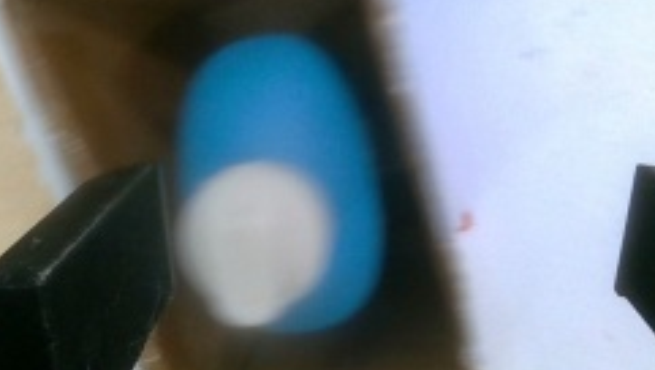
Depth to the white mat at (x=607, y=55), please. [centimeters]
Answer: Approx. 29.3 centimeters.
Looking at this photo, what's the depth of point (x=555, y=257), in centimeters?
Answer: Approx. 31.7 centimeters.
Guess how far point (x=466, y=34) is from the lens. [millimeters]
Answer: Approx. 299 millimeters.
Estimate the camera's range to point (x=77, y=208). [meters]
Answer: Approx. 0.085 meters.
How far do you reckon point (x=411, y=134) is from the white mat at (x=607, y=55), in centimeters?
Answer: Approx. 10.6 centimeters.
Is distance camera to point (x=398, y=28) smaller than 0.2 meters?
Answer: Nope.
